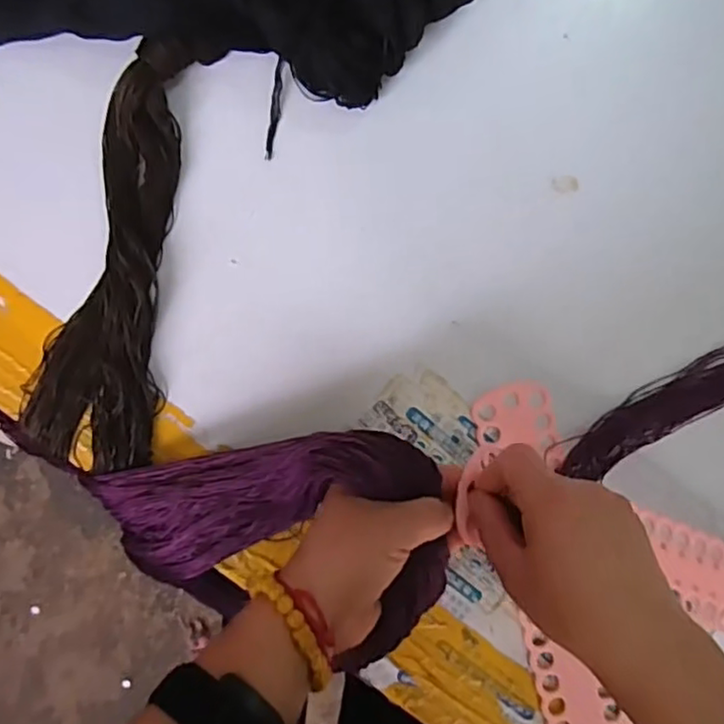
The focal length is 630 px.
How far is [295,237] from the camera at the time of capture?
0.422 m

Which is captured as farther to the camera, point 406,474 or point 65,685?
point 65,685

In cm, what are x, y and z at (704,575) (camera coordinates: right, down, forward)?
(22.7, 14.1, 43.1)

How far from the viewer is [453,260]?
43.3 centimetres

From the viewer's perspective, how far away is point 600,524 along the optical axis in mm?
299

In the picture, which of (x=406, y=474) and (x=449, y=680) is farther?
(x=449, y=680)

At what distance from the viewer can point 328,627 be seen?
32.0 cm

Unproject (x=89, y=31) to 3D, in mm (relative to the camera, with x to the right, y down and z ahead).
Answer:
(-173, -209, 378)

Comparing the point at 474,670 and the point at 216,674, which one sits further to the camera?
the point at 474,670

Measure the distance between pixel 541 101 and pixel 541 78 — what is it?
0.053ft

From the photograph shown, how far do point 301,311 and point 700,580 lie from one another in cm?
32.1

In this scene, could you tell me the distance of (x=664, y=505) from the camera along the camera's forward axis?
0.450m

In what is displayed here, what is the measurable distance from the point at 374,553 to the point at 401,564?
20 millimetres

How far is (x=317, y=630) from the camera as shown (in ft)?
1.033

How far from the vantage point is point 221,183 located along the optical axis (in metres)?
0.405

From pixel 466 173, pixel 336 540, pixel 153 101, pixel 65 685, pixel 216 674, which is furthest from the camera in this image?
pixel 65 685

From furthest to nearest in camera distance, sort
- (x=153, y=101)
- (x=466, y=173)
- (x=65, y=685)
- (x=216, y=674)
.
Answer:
(x=65, y=685) → (x=466, y=173) → (x=153, y=101) → (x=216, y=674)

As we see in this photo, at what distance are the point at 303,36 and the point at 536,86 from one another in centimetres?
17.1

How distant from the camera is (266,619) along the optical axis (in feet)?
1.037

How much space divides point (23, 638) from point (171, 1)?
1.040 meters

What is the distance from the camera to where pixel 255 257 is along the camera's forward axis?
0.417 m

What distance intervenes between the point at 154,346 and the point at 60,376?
0.058 meters

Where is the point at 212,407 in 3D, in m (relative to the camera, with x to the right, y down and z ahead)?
(-0.099, 0.029, 0.418)
